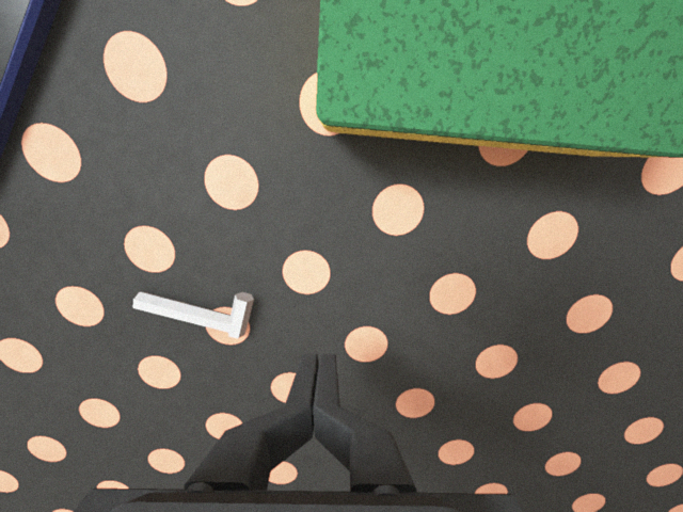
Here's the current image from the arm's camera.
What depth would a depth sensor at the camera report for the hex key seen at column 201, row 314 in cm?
13cm
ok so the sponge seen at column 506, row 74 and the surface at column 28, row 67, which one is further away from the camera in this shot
The surface at column 28, row 67
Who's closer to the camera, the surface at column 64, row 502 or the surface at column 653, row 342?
The surface at column 653, row 342
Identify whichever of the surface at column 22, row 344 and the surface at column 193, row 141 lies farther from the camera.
The surface at column 22, row 344
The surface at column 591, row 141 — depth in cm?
8cm
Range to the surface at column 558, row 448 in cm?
18cm
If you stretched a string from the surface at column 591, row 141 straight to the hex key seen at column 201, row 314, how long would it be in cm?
16cm
